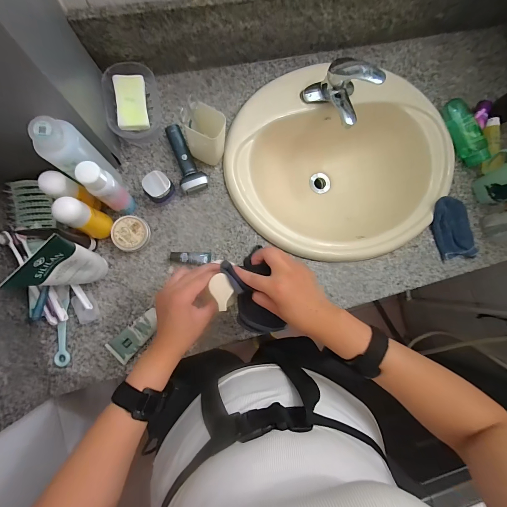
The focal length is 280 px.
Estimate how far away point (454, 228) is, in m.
0.632
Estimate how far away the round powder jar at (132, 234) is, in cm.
55.9
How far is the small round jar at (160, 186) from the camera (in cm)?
56.0
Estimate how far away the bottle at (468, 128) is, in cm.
67.4
